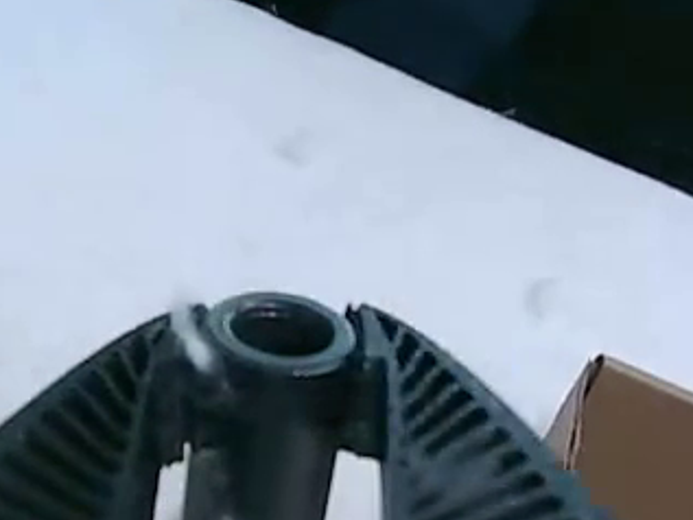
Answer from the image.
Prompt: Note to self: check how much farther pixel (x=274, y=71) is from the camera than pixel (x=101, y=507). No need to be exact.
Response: About 373mm.

